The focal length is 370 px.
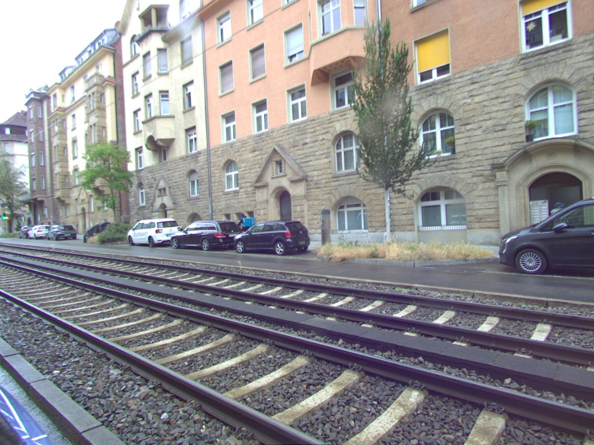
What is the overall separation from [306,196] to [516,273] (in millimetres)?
12343

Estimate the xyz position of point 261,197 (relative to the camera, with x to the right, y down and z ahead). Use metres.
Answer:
(-2.18, -1.46, 22.58)

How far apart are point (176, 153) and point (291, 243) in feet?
58.3

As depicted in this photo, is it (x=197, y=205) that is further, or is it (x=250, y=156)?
(x=197, y=205)

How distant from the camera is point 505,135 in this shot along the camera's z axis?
1381cm

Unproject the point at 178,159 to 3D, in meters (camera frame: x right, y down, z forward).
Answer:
(-9.22, -4.77, 29.07)

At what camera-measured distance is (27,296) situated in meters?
8.62

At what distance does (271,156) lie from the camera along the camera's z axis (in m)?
21.8

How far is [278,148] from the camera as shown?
21461mm

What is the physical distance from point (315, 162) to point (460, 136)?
298 inches

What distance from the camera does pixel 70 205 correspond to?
45.6m

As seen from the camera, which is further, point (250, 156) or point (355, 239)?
point (250, 156)

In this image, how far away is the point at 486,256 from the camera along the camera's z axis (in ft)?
38.0

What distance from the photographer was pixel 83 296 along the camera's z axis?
836 centimetres

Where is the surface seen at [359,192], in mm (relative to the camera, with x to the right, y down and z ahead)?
(3097, -1417, 18117)

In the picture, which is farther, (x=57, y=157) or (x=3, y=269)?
(x=57, y=157)

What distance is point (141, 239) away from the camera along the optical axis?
75.8 ft

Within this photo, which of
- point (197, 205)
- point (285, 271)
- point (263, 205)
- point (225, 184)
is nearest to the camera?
point (285, 271)

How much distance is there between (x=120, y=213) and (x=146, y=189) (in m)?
7.13

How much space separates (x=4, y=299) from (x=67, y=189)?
143 feet

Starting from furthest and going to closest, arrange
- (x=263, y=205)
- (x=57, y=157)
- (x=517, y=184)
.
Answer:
(x=57, y=157), (x=263, y=205), (x=517, y=184)

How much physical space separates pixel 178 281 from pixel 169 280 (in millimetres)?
875

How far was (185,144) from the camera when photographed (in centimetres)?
2849
